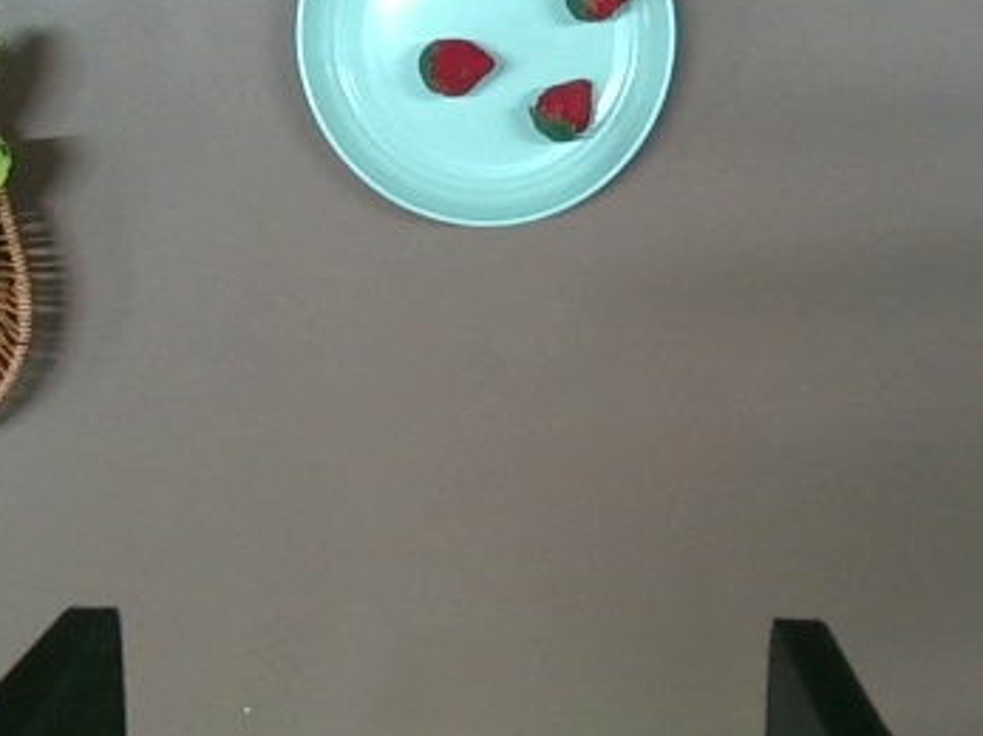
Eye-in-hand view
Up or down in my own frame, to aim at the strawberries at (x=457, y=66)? The gripper should go up.
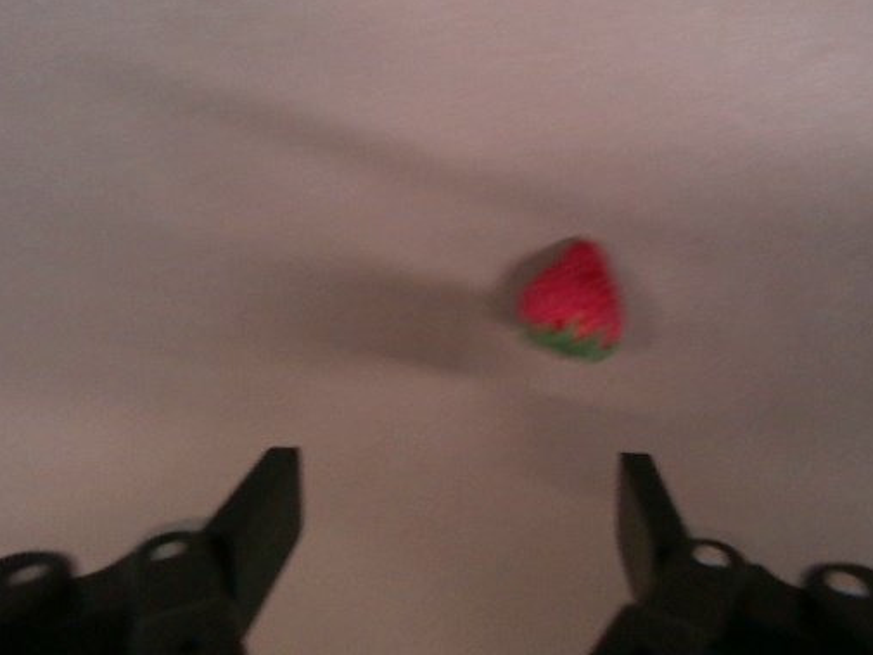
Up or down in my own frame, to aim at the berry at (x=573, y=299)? The gripper should go up.
